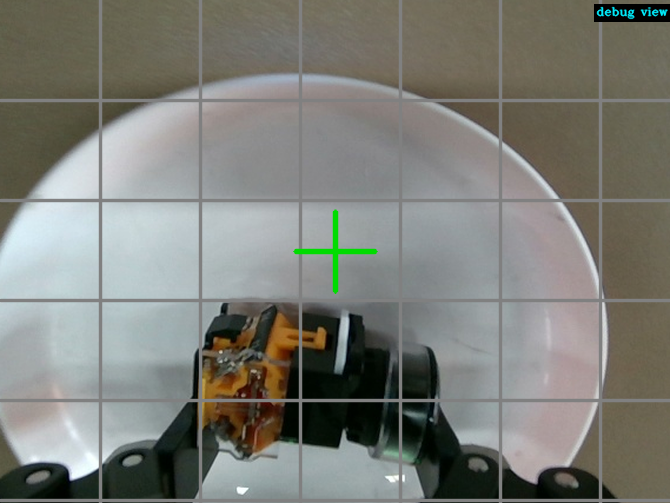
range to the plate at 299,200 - 13.3 centimetres.
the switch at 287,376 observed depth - 11.9 centimetres.
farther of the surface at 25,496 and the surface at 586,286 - The surface at 586,286.
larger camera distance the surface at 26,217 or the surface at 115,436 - The surface at 115,436.
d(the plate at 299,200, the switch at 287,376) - 4.9 centimetres.
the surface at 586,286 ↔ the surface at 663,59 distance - 6.7 centimetres.
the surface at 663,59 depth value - 12.3 centimetres.
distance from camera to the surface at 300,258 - 14.0 centimetres.
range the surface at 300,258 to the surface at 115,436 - 9.3 centimetres.
